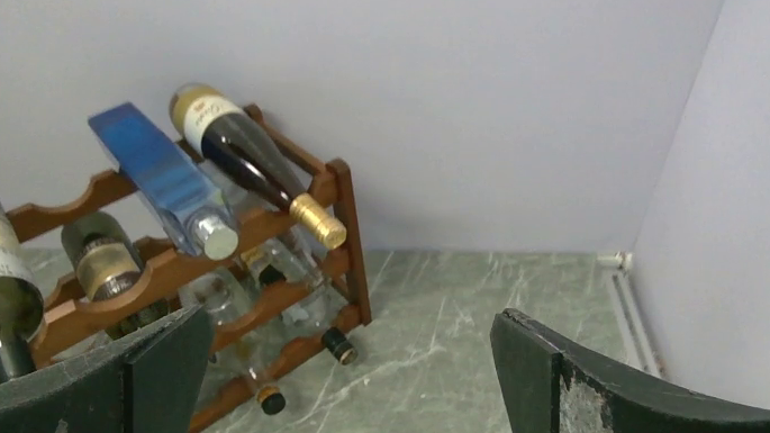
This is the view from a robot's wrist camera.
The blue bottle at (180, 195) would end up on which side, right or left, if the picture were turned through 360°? left
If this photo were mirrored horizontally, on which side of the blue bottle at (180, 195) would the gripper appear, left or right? left
